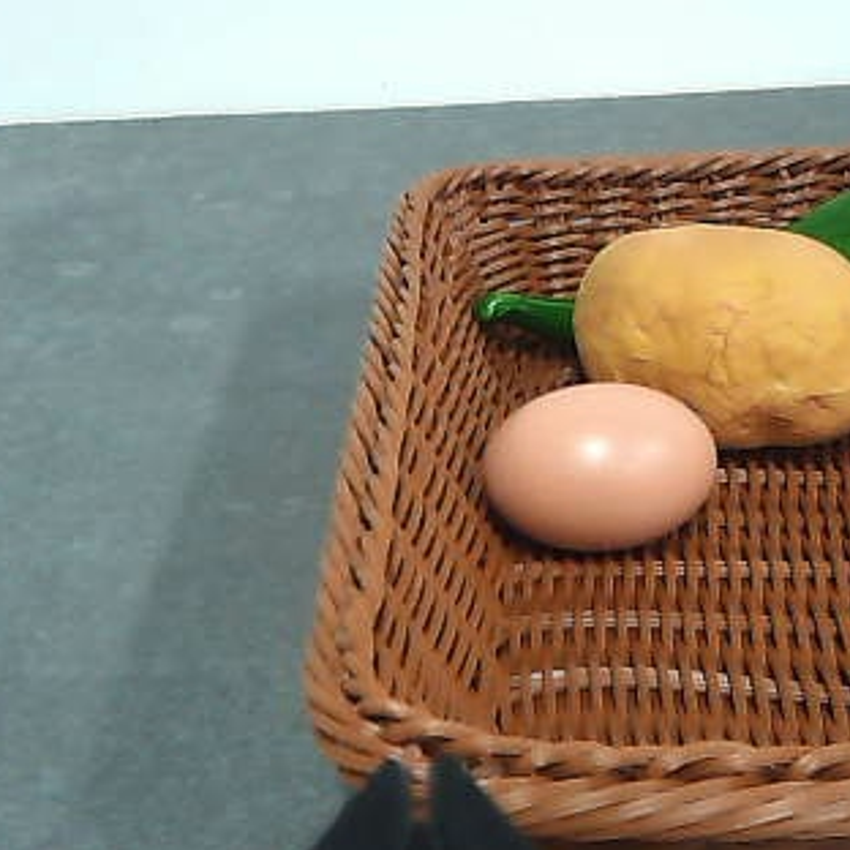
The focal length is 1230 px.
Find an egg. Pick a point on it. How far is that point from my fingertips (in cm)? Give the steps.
Where the fingertips would meet: at (430, 794), depth ~ 12.3 cm
Egg: at (597, 467), depth ~ 30.3 cm
Ahead = object depth - fingertip depth = 30.3 - 12.3 = 18.0 cm
Right of the fingertips ~ 4.3 cm
Down from the fingertips ~ -3.7 cm
Total distance = sqrt(ahead**2 + right**2 + down**2) = sqrt(18.0**2 + 4.3**2 + (-3.7)**2) = 18.9 cm
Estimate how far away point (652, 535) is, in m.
0.31
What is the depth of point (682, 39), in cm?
68.7
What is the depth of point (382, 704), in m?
0.21
